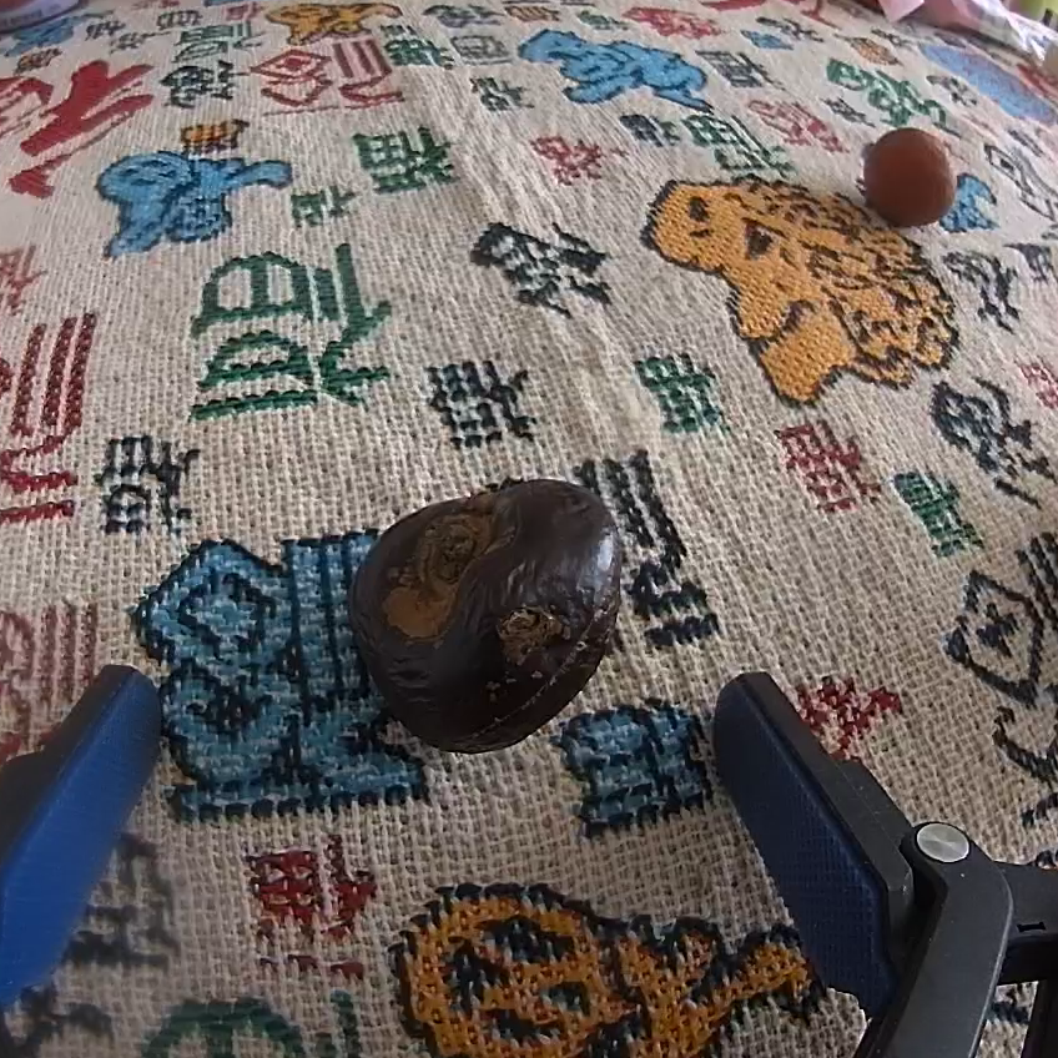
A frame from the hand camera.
Query: Looking at this photo, what's the depth of the small reddish-brown fruit at (908, 174)? No need to be exact. Say it as you would aloud.
Result: eight inches
Query: How far into the scene is the dark wrinkled fruit at (485, 601), counting from the camera? No need to be exact. Say it as you would aloud.
Result: four inches
Query: What's the as-the-crow-flies distance from the small reddish-brown fruit at (908, 174) to the dark wrinkled fruit at (485, 601)? No need to be exact. Say it as you would aloud.
Result: eight inches
